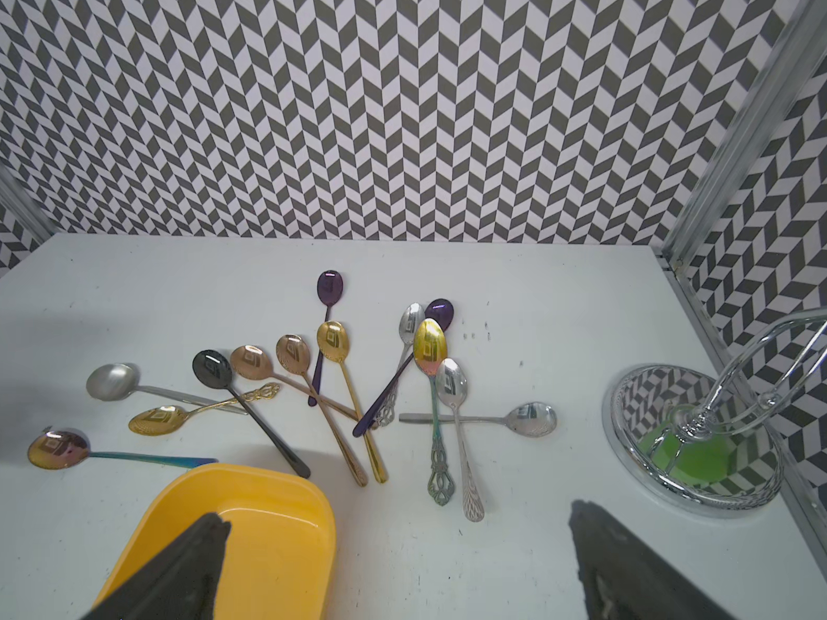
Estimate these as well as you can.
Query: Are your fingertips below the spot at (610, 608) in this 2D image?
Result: No.
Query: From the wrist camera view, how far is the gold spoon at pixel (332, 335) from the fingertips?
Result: About 37.1 centimetres.
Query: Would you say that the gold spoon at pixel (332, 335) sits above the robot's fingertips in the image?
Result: Yes.
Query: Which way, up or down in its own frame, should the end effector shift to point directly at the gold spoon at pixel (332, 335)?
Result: Down.
